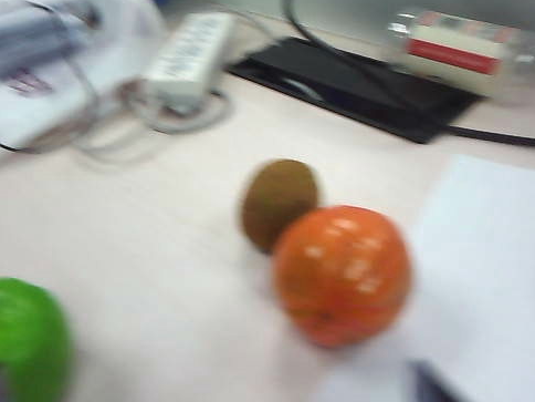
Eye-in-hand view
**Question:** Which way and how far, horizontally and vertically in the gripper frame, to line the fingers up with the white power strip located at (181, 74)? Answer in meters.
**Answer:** Move the gripper 0.070 m left and 0.098 m down.

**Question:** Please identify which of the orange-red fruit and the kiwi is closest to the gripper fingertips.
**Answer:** Closest is the orange-red fruit.

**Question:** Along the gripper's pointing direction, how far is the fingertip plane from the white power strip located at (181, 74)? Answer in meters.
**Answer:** It's 0.411 m.

